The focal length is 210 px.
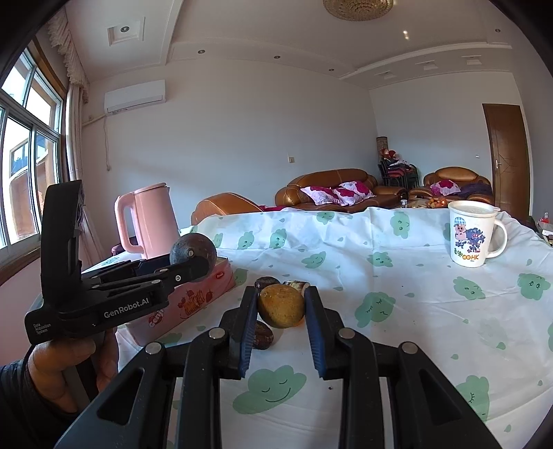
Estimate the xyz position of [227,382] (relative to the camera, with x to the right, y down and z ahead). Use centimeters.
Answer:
(-4.8, 13.5, 16.0)

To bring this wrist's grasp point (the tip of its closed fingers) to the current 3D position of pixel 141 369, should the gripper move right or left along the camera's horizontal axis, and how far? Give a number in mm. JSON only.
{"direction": "left", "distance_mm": 48}

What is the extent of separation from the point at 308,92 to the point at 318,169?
144.2cm

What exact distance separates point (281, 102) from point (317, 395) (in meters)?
3.50

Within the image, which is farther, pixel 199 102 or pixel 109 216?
pixel 199 102

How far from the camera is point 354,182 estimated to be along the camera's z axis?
10.319ft

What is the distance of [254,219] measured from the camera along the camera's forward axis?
1.913ft

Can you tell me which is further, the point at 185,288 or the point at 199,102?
the point at 199,102

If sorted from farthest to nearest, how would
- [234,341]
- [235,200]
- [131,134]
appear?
1. [131,134]
2. [235,200]
3. [234,341]

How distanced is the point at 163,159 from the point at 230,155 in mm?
871

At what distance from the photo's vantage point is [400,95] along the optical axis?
3.24 metres

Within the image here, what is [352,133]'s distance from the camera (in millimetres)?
3681

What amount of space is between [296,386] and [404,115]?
4.99 meters

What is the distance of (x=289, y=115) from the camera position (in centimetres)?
293.2

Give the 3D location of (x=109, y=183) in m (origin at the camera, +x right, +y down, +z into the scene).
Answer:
(-1.977, -0.634, 1.829)

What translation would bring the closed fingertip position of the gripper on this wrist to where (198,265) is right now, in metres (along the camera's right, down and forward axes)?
(-0.075, -0.011, 0.056)

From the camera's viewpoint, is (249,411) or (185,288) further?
(185,288)

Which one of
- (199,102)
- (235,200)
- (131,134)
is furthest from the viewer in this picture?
(199,102)

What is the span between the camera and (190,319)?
0.27 meters

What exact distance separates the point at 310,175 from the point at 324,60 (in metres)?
2.16

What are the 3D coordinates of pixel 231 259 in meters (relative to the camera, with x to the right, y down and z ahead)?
(-0.110, 0.050, 0.473)

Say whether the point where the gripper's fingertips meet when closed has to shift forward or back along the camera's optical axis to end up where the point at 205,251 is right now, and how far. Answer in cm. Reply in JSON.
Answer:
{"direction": "forward", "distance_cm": 6.4}

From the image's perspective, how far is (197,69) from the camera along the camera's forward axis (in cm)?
206.3

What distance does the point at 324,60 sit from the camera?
2.63 m

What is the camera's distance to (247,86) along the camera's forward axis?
249.7cm

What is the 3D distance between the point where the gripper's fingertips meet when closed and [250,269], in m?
0.28

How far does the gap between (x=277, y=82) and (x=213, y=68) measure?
1049mm
